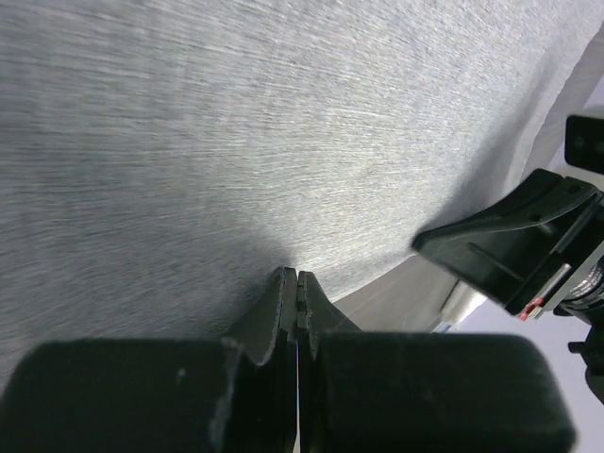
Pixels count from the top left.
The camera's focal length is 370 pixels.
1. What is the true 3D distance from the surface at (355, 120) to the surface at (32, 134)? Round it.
around 10 centimeters
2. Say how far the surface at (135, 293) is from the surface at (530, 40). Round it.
around 26 centimeters
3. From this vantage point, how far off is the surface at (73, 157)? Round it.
around 7 centimeters
